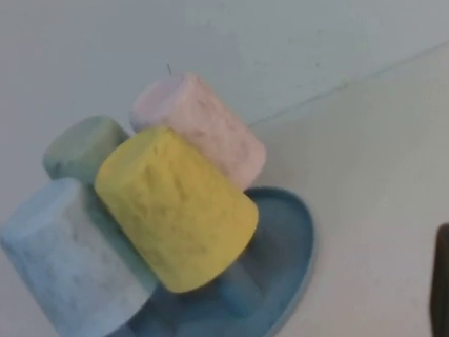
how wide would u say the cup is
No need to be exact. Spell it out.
three inches

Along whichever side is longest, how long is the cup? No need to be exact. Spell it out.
four inches

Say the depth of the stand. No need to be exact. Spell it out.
eighteen inches

